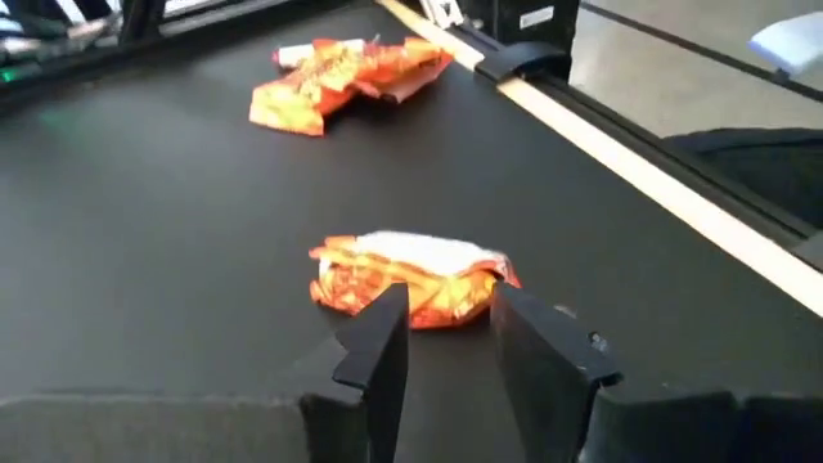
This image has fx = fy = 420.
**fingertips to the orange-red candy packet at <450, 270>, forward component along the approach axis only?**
2.6 cm

